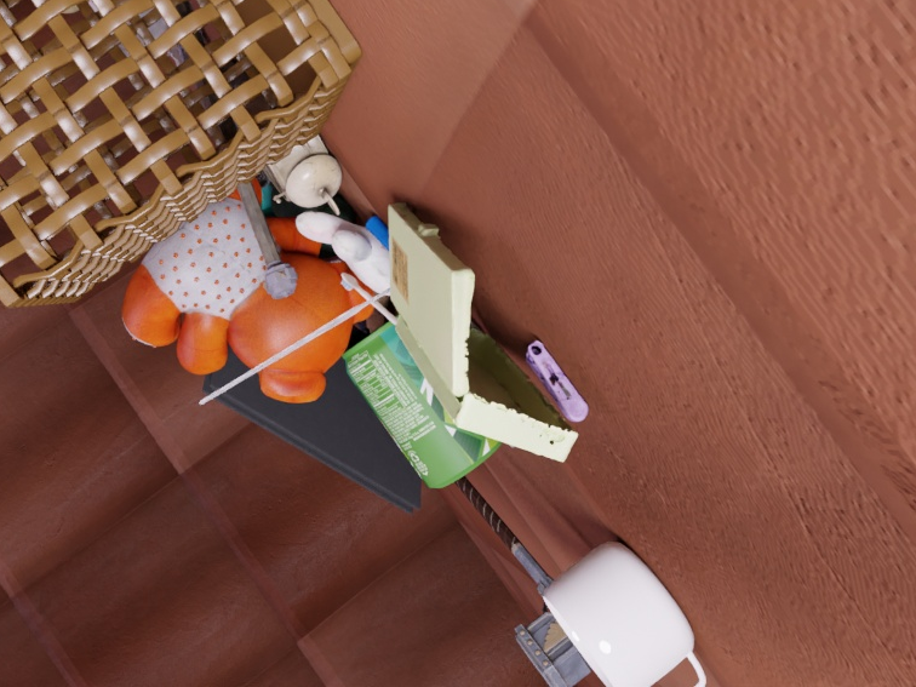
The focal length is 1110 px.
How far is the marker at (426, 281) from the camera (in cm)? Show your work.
Edge pixels: (417, 217), (420, 343)
Physical size across the view ≈ 9.1 cm
Size in pixels = √((420 - 417)² + (343 - 217)²) = 126 px
Distance from the camera = focal length · physical size / size in pixels = 1110 · 9.1 / 126 = 80.2 cm
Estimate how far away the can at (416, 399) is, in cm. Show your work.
Edge pixels: (354, 345), (468, 473)
Physical size across the view ≈ 15.2 cm
Size in pixels = √((468 - 354)² + (473 - 345)²) = 171 px
Distance from the camera = focal length · physical size / size in pixels = 1110 · 15.2 / 171 = 98.7 cm
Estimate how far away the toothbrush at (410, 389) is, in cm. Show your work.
Edge pixels: (361, 339), (481, 463)
Physical size across the view ≈ 13.1 cm
Size in pixels = √((481 - 361)² + (463 - 339)²) = 173 px
Distance from the camera = focal length · physical size / size in pixels = 1110 · 13.1 / 173 = 84.1 cm
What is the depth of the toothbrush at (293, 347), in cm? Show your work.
Edge pixels: (198, 401), (389, 313)
Physical size across the view ≈ 13.8 cm
Size in pixels = √((389 - 198)² + (401 - 313)²) = 210 px
Distance from the camera = focal length · physical size / size in pixels = 1110 · 13.8 / 210 = 72.9 cm
